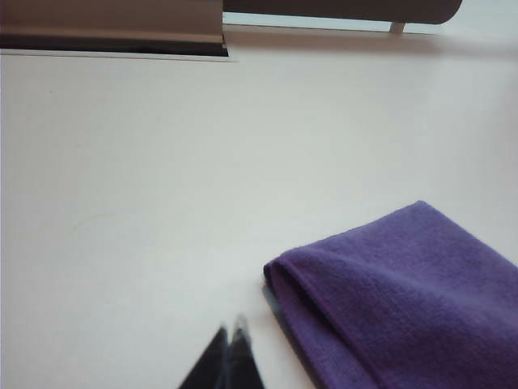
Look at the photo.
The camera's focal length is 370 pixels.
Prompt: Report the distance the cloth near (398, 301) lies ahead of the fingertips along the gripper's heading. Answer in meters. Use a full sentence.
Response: Along where the gripper points, the separation between its tips and the cloth near (398, 301) is 0.078 meters.

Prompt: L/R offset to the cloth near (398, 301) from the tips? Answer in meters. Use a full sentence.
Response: Lining my fingers up with the cloth near (398, 301) takes a sideways move of 0.078 meters right.

